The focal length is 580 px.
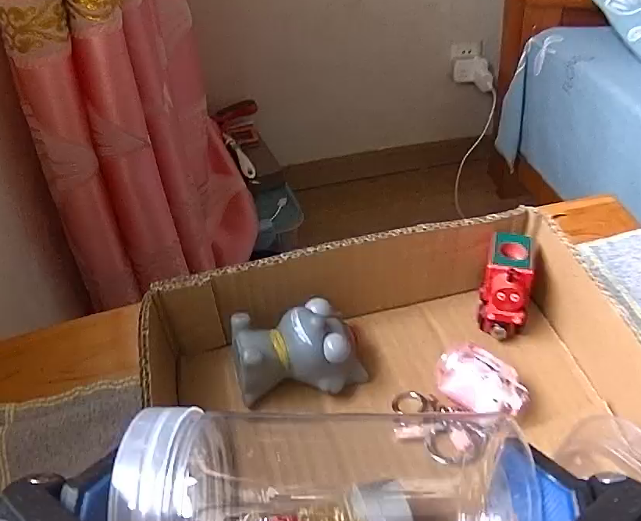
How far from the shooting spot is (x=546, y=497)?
106 mm

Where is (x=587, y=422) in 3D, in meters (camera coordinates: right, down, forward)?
(0.135, 0.080, 0.265)

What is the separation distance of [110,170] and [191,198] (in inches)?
7.03

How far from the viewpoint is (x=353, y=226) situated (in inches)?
54.10

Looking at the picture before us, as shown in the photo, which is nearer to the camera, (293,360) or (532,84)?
(293,360)

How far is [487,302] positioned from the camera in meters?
0.35

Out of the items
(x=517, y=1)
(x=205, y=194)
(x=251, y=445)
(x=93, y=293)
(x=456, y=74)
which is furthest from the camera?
(x=456, y=74)

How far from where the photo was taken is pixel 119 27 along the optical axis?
0.51m

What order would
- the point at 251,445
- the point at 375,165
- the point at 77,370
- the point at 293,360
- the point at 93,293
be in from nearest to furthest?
the point at 251,445
the point at 293,360
the point at 77,370
the point at 93,293
the point at 375,165

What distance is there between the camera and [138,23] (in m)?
0.59

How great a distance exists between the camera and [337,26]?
48.90 inches

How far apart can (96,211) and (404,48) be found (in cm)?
94.9

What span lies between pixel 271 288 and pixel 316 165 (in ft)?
3.76

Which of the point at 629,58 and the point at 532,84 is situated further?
the point at 532,84

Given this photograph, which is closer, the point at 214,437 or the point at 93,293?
the point at 214,437

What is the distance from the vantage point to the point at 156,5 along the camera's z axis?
0.80 metres

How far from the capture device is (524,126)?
1236mm

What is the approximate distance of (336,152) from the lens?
145.9cm

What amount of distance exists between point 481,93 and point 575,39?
0.37 metres

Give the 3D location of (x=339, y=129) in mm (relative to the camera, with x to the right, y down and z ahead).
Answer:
(45, -325, 1418)

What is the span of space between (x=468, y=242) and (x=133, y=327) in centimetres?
23.8

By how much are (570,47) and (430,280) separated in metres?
0.92

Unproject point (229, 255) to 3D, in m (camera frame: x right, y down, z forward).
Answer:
(-0.163, -0.011, 1.043)
